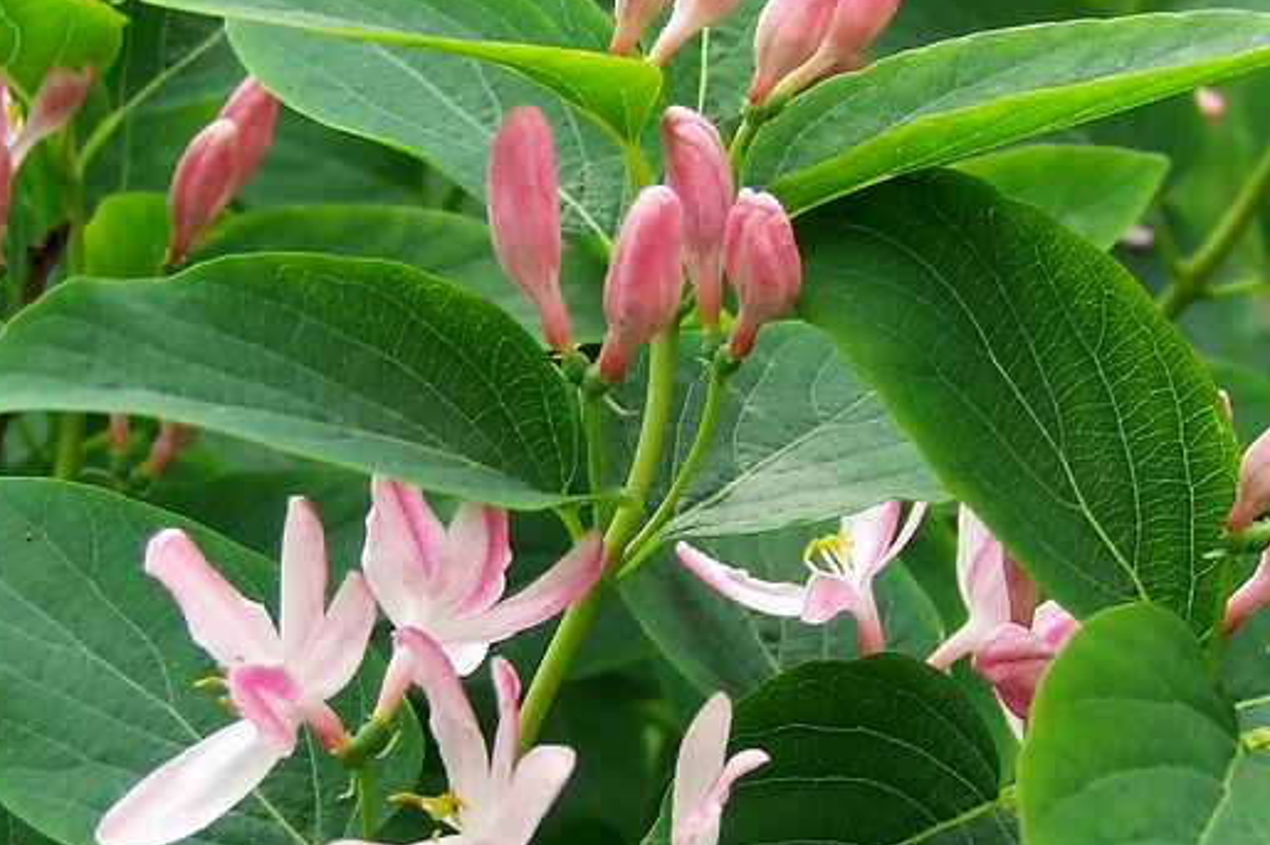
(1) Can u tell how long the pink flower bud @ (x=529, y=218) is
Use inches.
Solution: Taking its longest dimension, the pink flower bud @ (x=529, y=218) measures about 0.5 inches.
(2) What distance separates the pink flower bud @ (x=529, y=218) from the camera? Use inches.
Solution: The estimated depth of the pink flower bud @ (x=529, y=218) from the camera is 7.7 inches.
